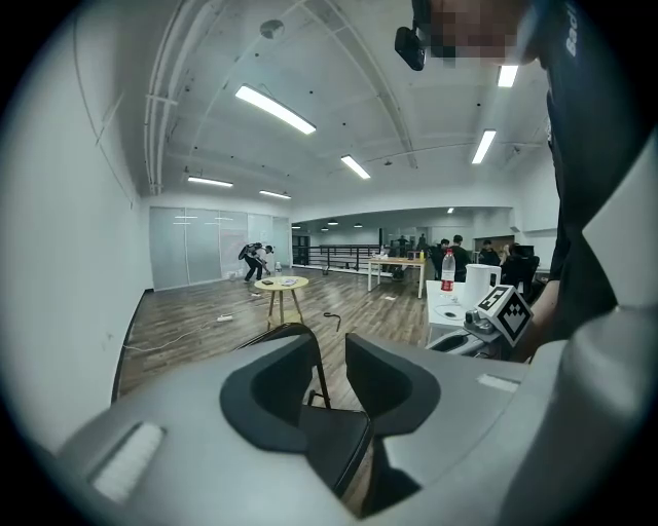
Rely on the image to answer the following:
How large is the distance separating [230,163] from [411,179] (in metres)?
5.108

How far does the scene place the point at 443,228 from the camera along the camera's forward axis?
13.146 feet

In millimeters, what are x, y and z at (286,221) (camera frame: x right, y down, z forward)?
(-1678, -1597, 6215)

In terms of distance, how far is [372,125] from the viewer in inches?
97.98

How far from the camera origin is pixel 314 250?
5932 mm

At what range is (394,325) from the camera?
6.366 feet

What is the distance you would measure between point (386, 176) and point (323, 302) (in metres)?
3.981

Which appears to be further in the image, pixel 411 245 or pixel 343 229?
pixel 343 229

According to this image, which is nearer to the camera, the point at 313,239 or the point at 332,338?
the point at 332,338

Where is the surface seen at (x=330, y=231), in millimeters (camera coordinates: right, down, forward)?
(134, -1047, 5680)

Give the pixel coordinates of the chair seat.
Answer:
(334, 437)

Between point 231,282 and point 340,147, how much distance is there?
480.6 cm

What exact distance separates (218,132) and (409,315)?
16.521ft

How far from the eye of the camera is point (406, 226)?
4.482 m

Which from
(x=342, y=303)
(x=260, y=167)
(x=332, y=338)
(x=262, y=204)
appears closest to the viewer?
(x=332, y=338)

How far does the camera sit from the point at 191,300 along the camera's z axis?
2.619 m

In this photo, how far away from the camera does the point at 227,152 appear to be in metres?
3.107

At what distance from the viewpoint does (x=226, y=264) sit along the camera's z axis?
14.737ft
